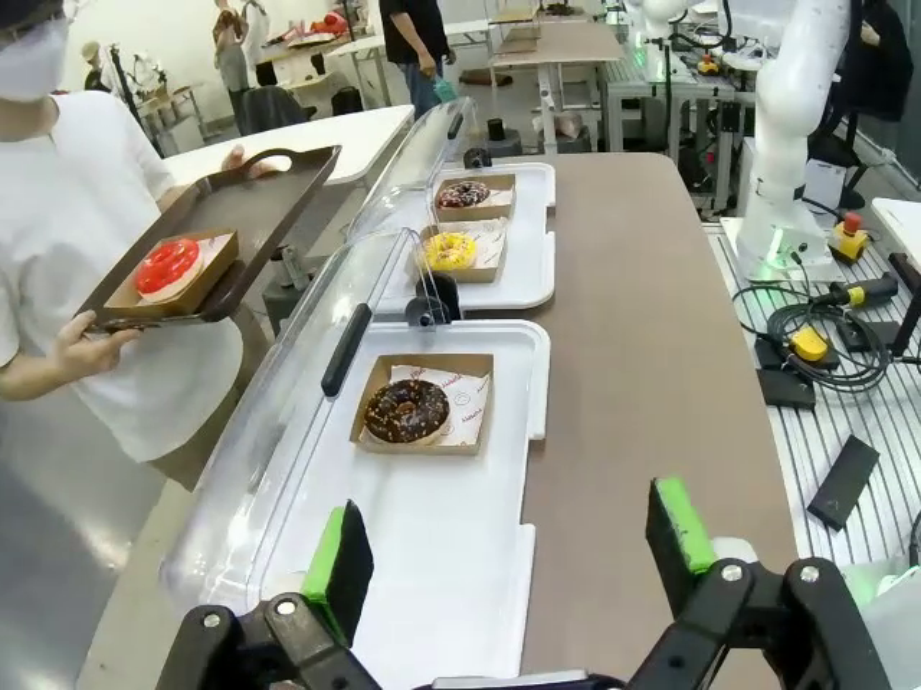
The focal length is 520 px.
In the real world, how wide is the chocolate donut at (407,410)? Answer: 90 mm.
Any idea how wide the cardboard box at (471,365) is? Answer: 148 mm.
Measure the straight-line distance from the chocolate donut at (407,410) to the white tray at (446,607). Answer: 217 mm.
